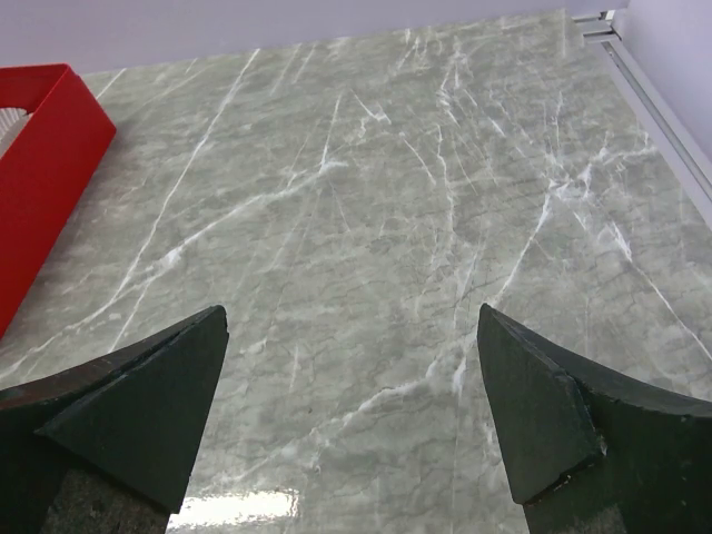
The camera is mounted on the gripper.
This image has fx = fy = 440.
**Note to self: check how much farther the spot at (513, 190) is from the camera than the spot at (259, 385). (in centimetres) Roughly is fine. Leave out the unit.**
6

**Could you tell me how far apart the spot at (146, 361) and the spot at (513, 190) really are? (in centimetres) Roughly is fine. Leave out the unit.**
28

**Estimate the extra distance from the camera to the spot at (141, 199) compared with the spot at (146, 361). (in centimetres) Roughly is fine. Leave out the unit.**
26

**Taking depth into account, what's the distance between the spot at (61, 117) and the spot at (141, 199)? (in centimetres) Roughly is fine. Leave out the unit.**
9

